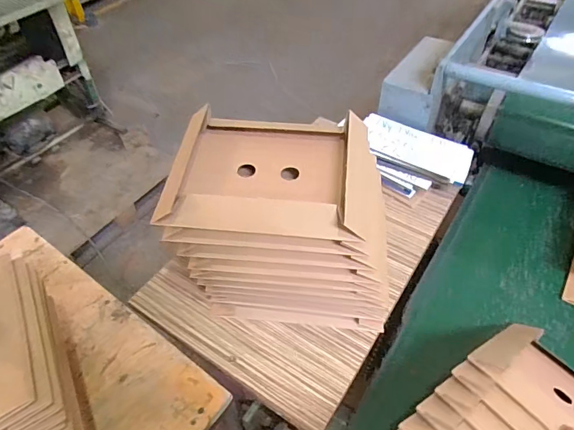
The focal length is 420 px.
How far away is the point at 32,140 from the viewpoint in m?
1.974

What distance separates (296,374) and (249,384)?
0.077 meters

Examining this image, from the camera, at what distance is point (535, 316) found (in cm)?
82.4

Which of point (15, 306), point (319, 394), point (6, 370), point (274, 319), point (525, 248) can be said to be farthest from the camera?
point (525, 248)

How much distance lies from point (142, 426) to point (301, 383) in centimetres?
24.9

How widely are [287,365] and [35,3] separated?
5.752 ft

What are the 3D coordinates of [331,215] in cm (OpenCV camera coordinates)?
(6.3, 0.1, 59.0)

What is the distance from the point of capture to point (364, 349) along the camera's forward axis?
714 mm

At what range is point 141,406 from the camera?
63.7 cm

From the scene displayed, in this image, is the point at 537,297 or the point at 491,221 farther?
the point at 491,221

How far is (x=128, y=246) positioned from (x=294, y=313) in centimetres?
139.6

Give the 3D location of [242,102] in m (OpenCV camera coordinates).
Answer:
(-0.258, -0.655, 2.424)

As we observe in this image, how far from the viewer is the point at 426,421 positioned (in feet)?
1.792

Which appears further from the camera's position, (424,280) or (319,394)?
(424,280)

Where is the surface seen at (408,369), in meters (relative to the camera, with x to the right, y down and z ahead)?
(0.204, 0.261, 0.710)

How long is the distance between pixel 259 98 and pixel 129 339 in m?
1.943

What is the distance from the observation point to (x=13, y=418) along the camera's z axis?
0.438 meters

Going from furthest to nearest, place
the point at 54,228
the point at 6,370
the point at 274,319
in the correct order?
the point at 54,228 → the point at 274,319 → the point at 6,370

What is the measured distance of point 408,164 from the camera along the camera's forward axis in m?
0.925

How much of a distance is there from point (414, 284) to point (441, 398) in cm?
32.5

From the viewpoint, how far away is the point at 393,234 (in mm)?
899

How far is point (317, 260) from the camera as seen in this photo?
0.650 meters

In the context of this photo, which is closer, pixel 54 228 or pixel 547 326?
pixel 547 326
